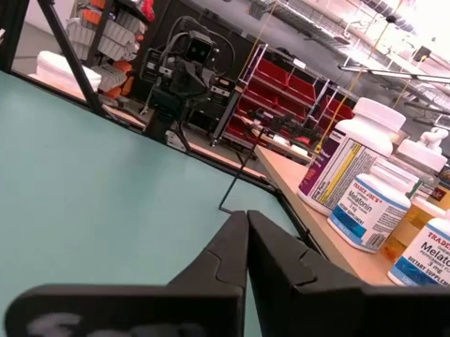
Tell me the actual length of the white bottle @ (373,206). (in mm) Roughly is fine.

81

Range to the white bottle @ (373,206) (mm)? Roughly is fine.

271

